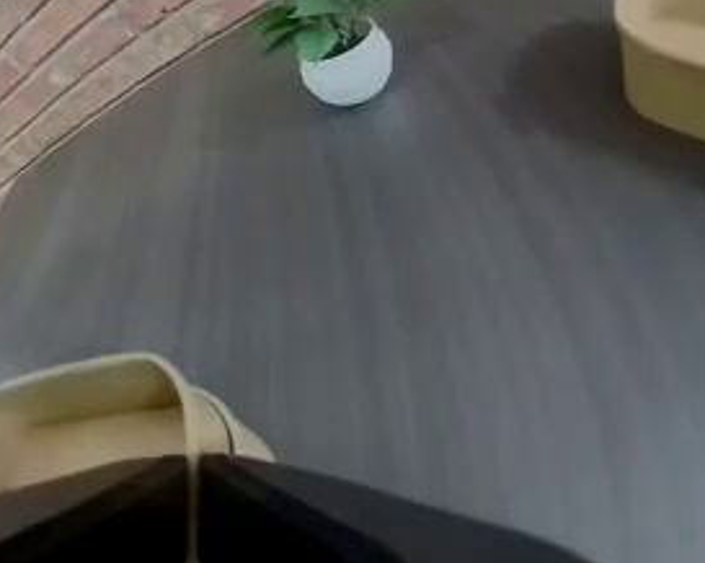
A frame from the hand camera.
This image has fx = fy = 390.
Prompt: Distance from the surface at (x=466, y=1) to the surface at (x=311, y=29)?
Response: 0.169 metres.

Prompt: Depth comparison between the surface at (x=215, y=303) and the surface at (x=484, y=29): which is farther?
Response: The surface at (x=484, y=29).

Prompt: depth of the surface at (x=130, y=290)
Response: 0.249 metres.

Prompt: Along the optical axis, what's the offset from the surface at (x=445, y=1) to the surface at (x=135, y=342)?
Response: -0.079 metres.

